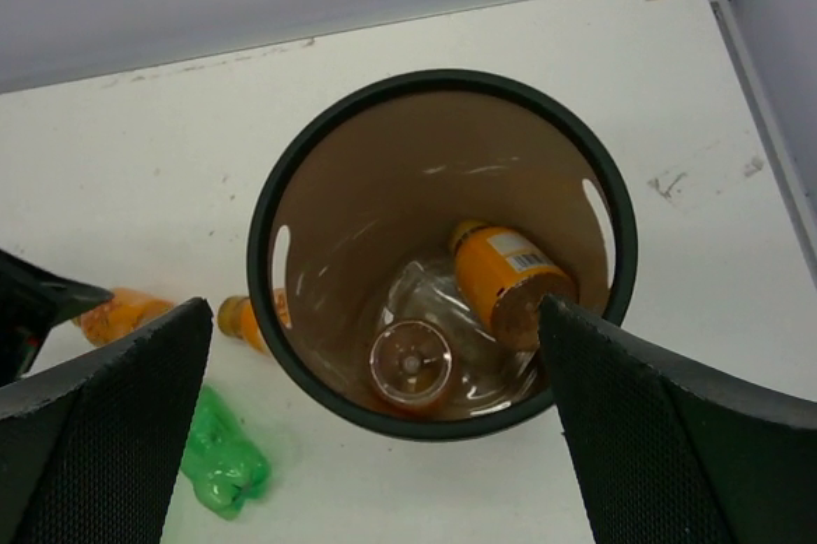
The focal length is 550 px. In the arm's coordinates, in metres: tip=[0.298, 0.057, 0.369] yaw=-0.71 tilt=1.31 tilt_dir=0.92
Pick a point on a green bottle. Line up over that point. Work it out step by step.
Green bottle: pixel (227, 471)
Spot straight below the gripper: (468, 421)
Offset right in the image ≈ -0.189 m
Offset up in the image ≈ -0.041 m
Image right, in the arm's axes = (cos(yaw), sin(yaw)) = (cos(-0.71), sin(-0.71)) = (0.758, -0.652)
Image up, in the arm's axes = (-sin(yaw), cos(yaw)) = (0.652, 0.758)
Move = offset right × image right + offset up × image up = -0.189 × (0.758, -0.652) + (-0.041) × (0.652, 0.758) = (-0.170, 0.092) m
Goal = tip + move = (0.298, 0.057) + (-0.170, 0.092) = (0.128, 0.149) m
Distance to move = √((-0.170)² + 0.092²) = 0.193 m
Already lined up (within 0.02 m)? 0.193 ≥ 0.02, so no
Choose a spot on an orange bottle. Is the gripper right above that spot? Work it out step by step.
Orange bottle: pixel (237, 322)
Spot straight below the gripper: (468, 421)
Offset right in the image ≈ -0.201 m
Offset up in the image ≈ 0.085 m
Image right, in the arm's axes = (cos(yaw), sin(yaw)) = (cos(-0.71), sin(-0.71)) = (0.758, -0.652)
Image up, in the arm's axes = (-sin(yaw), cos(yaw)) = (0.652, 0.758)
Move = offset right × image right + offset up × image up = -0.201 × (0.758, -0.652) + 0.085 × (0.652, 0.758) = (-0.097, 0.195) m
Goal = tip + move = (0.298, 0.057) + (-0.097, 0.195) = (0.201, 0.252) m
Distance to move = √((-0.097)² + 0.195²) = 0.218 m
Lined up (within 0.02 m)? 0.218 ≥ 0.02, so no
